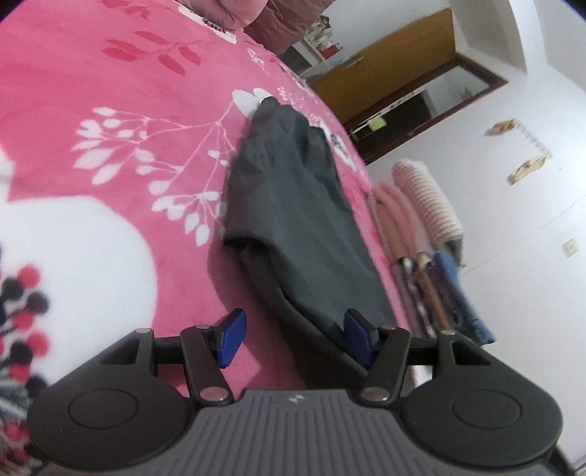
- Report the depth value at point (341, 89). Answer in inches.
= 91.1
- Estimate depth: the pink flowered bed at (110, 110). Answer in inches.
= 5.7
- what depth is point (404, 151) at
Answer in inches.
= 82.9
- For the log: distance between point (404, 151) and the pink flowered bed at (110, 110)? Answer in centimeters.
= 235.6
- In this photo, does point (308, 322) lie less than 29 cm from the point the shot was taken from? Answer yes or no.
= yes
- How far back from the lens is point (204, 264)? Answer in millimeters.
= 164
